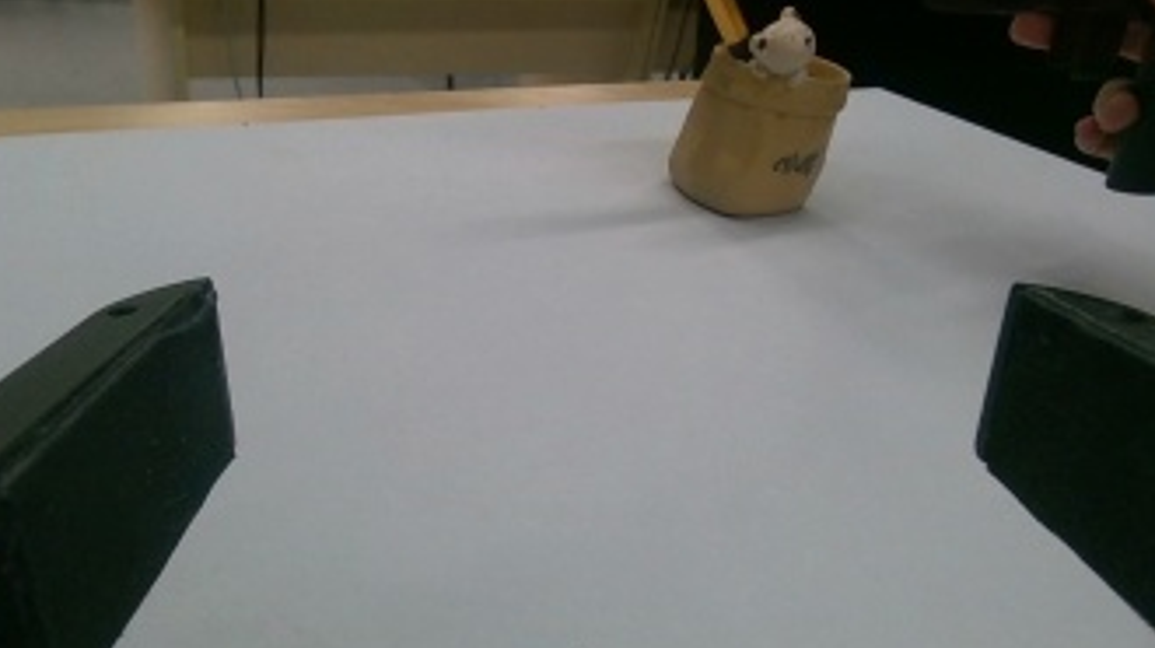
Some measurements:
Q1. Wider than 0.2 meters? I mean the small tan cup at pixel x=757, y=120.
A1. no

